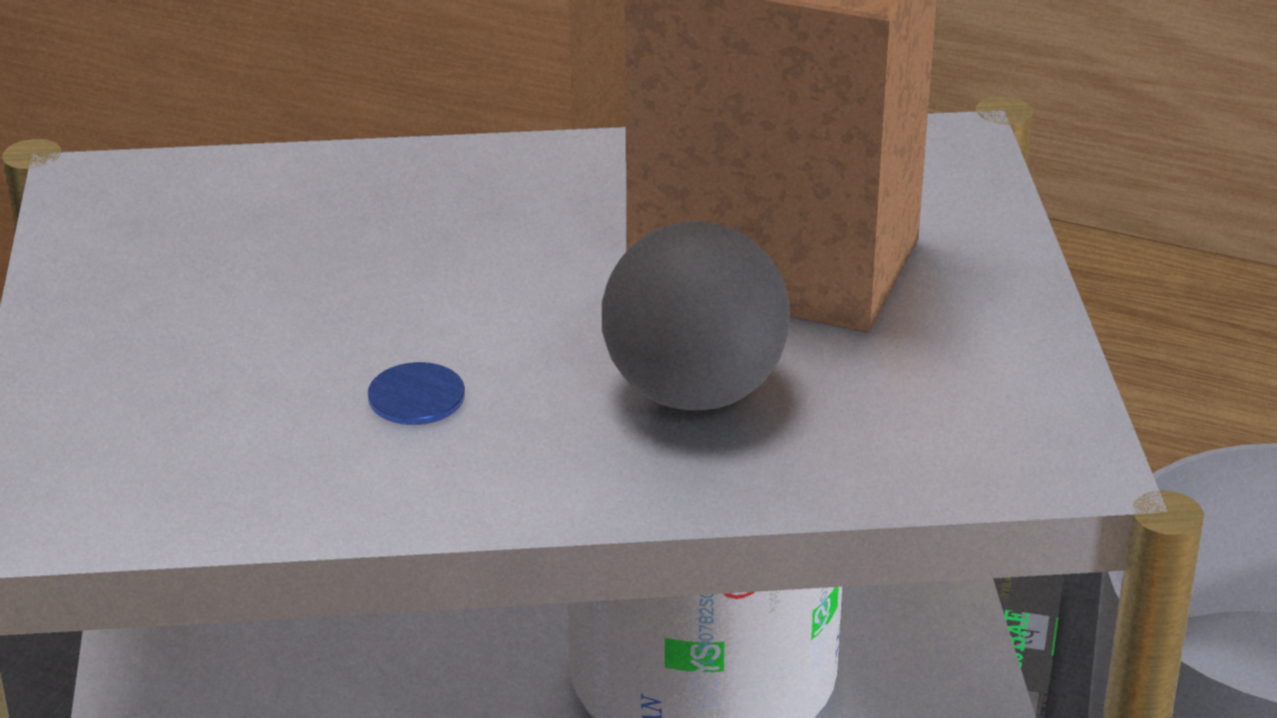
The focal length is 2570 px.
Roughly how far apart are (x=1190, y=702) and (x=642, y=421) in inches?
19.24

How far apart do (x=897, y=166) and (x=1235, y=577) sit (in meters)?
0.603

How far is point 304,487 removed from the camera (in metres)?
0.565

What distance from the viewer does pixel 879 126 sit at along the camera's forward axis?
1.901ft

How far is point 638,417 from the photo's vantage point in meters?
0.586

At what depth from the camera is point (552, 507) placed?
0.559 meters

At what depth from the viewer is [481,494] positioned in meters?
0.563

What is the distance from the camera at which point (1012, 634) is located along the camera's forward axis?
3.708ft

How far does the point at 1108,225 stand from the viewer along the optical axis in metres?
2.642

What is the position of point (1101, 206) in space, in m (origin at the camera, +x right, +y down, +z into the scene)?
(0.476, -0.156, 2.633)

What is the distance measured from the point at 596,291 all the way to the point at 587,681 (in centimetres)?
12.0

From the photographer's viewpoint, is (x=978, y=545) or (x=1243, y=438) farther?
(x=1243, y=438)

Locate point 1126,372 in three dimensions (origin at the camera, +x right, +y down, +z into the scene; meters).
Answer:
(0.466, 0.013, 2.447)

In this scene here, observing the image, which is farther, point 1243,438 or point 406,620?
point 1243,438

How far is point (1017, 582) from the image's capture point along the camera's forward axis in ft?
3.802

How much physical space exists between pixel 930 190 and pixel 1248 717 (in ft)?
1.330

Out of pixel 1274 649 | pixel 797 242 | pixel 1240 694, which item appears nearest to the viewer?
pixel 797 242
